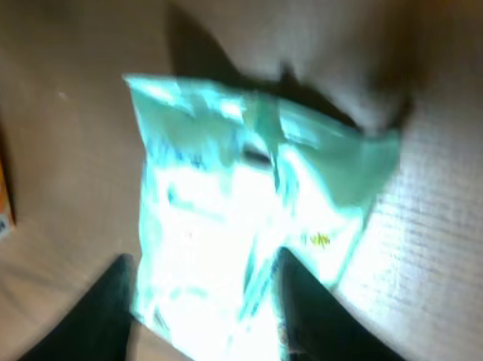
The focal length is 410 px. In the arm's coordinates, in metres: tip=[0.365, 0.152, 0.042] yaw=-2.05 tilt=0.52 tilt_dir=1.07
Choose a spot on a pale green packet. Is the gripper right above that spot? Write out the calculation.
Pale green packet: pixel (265, 176)
Spot straight below the gripper: (248, 217)
Gap right in the picture ~ 0.003 m
Gap up in the picture ~ 0.014 m
Picture right, in the arm's axes = (cos(yaw), sin(yaw)) = (cos(-2.05), sin(-2.05)) = (-0.461, -0.887)
Picture up, in the arm's axes = (-sin(yaw), cos(yaw)) = (0.887, -0.461)
Move = gap right * picture right + gap up * picture up = 0.003 * (-0.461, -0.887) + 0.014 * (0.887, -0.461) = (0.011, -0.009) m
New position = tip + move = (0.365, 0.152) + (0.011, -0.009) = (0.376, 0.143) m
Distance to move = sqrt(0.011**2 + (-0.009)**2) = 0.014 m
Lined up (within 0.02 m)? 0.014 < 0.02, so yes
